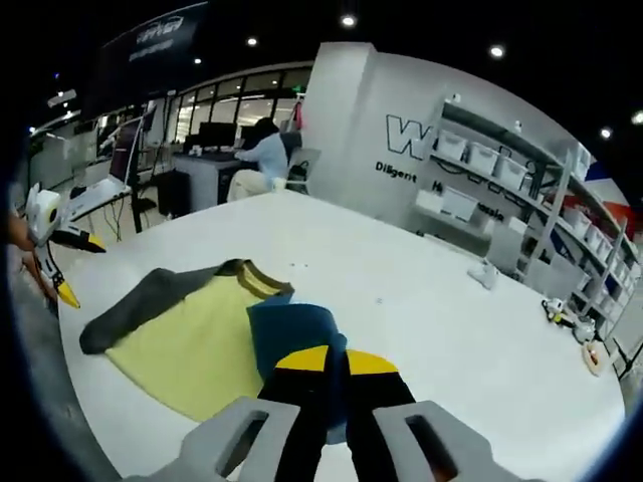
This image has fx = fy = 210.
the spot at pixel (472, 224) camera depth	79.1 in
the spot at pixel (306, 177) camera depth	80.6 in
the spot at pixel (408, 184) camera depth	93.4 in
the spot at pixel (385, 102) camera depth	82.7 in
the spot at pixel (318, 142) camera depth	93.0 in
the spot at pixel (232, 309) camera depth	13.8 in
